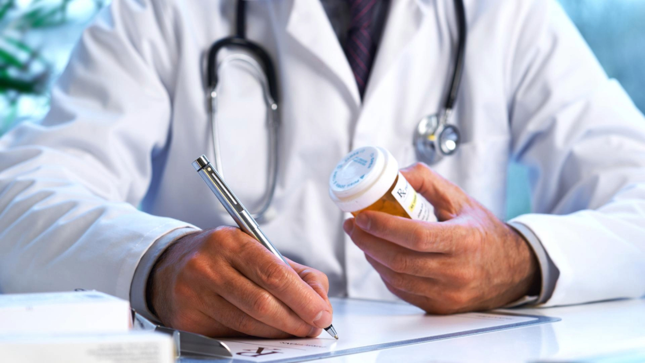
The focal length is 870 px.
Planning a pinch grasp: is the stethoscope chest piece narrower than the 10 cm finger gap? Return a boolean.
True
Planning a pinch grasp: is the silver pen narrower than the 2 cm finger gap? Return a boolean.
True
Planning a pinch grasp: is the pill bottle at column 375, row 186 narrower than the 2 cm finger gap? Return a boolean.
False
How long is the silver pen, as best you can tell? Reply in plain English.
The maximum extent of the silver pen is roughly 13.8 cm.
